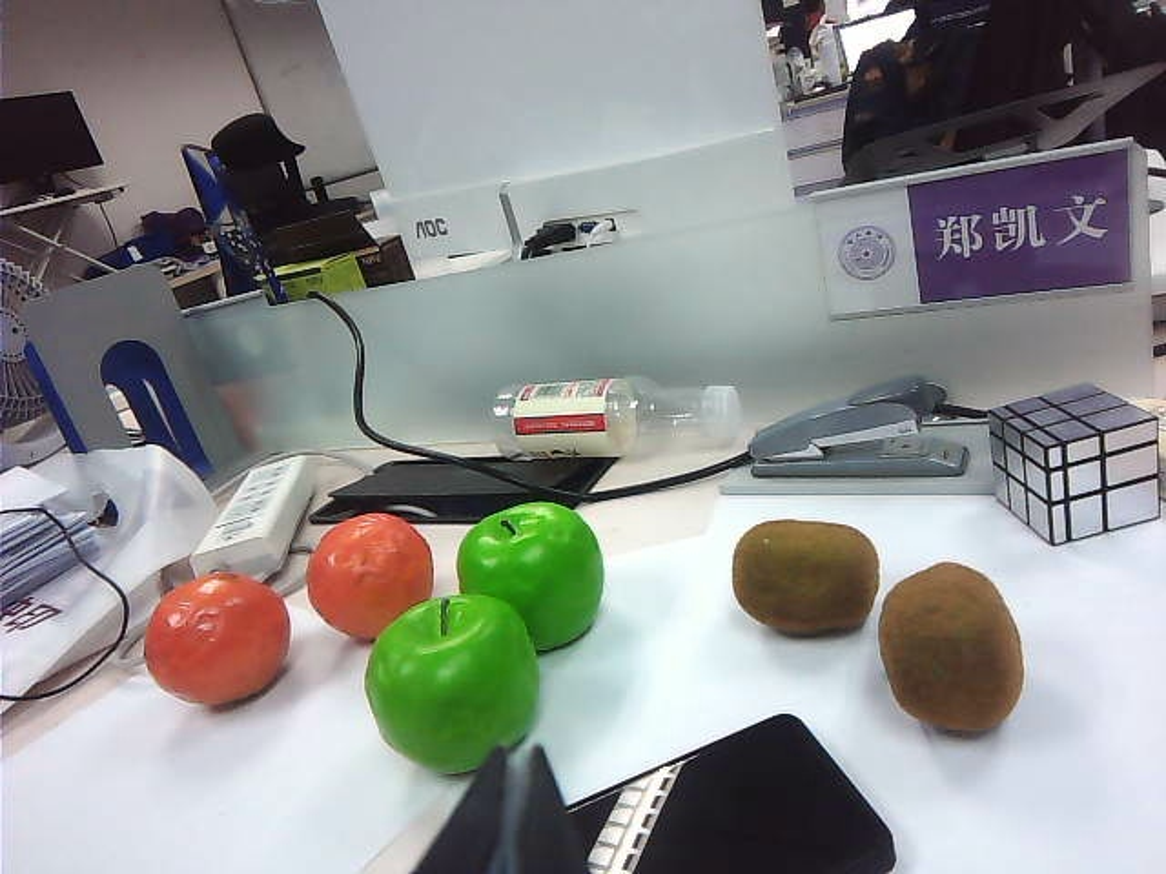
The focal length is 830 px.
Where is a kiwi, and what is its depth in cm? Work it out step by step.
Pixel: (804, 574)
Edge pixels: (733, 578), (877, 578)
Span in the image = 877 - 733 = 144 px
Physical span ≈ 6.7 cm
Depth = focal length × physical span / span in the image = 830 × 6.7 / 144 = 38.6 cm
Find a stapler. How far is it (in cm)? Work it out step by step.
Pixel: (860, 436)
Edge pixels: (858, 394), (858, 476)
Span in the image = 476 - 394 = 82 px
Physical span ≈ 5.3 cm
Depth = focal length × physical span / span in the image = 830 × 5.3 / 82 = 53.6 cm
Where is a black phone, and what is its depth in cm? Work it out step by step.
Pixel: (758, 800)
Edge pixels: (596, 793), (860, 793)
Span in the image = 860 - 596 = 264 px
Physical span ≈ 10.4 cm
Depth = focal length × physical span / span in the image = 830 × 10.4 / 264 = 32.7 cm
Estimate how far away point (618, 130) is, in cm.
75.9
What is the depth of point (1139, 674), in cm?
33.6
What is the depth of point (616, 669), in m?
0.429
